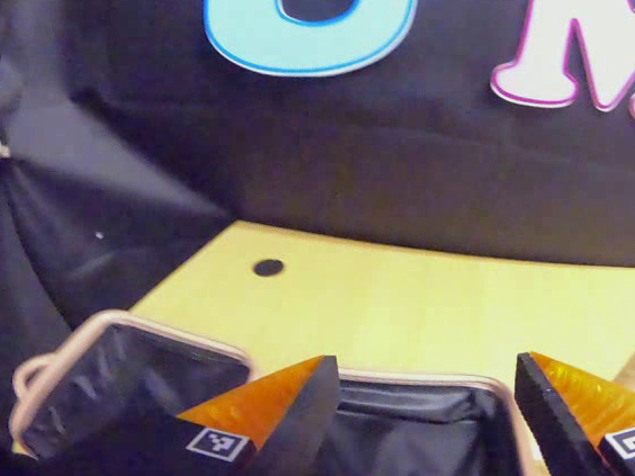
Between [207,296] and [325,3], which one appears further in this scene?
[207,296]

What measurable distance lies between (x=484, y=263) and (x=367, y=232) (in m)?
0.22

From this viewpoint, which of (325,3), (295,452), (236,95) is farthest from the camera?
(236,95)

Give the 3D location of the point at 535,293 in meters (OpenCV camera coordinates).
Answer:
(0.348, 0.114, 0.518)

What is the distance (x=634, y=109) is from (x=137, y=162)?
89.2 cm

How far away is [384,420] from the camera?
1.123 feet

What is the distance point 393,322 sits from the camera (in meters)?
0.50

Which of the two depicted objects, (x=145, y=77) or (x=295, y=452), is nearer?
(x=295, y=452)

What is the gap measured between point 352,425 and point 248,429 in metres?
0.30

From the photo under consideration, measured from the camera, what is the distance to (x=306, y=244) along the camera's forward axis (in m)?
0.69

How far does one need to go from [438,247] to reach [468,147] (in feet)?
0.69

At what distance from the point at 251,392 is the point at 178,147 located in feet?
2.01

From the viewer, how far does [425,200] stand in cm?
54.2

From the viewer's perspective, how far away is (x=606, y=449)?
0.05 m

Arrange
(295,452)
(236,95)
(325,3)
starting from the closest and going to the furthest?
1. (295,452)
2. (325,3)
3. (236,95)

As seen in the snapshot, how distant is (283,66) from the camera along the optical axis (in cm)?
44.3

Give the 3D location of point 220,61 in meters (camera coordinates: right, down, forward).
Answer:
(-0.172, -0.293, 0.492)

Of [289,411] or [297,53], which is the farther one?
[297,53]

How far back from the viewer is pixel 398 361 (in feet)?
1.42

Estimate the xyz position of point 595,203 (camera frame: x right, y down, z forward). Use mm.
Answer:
(425, -53, 446)

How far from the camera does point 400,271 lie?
0.61m

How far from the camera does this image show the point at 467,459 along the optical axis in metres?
0.28

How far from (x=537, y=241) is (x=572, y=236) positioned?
0.06 m
